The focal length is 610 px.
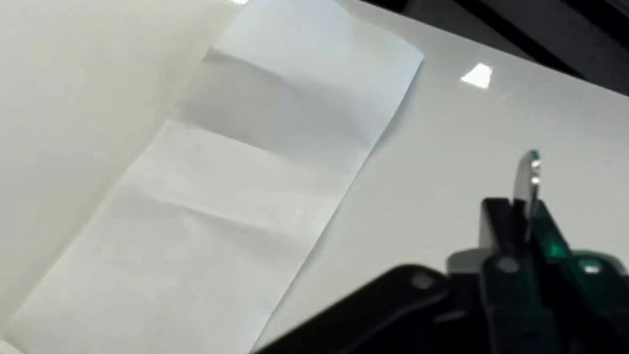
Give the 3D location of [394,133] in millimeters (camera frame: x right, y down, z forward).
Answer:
(37, -20, 279)

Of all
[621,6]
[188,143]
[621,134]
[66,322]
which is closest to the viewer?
[66,322]

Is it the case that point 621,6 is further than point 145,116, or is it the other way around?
point 621,6

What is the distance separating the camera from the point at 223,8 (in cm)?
28.5

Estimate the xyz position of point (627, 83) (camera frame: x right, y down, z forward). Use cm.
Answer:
(19.1, -5.7, 35.2)

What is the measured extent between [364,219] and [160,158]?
8.9cm

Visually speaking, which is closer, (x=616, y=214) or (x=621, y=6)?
(x=616, y=214)

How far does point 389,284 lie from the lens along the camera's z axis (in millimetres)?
118

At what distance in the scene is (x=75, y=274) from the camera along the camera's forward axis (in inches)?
9.83

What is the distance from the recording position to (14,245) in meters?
0.252

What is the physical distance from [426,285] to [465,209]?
16.4cm

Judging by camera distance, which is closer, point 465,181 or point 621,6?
point 465,181

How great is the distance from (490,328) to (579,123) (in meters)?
0.227

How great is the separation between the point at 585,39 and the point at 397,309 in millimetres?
308

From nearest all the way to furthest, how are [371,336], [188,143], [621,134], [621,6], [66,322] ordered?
[371,336], [66,322], [188,143], [621,134], [621,6]

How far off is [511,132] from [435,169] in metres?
0.044

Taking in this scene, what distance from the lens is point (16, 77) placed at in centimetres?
26.9

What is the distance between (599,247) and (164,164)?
0.200 metres

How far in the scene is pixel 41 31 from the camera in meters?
0.274

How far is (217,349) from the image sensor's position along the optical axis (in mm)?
247

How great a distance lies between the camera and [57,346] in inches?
9.53

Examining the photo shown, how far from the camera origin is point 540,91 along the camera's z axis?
29.3 centimetres

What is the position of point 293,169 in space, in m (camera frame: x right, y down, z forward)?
(-0.009, -0.003, 0.269)
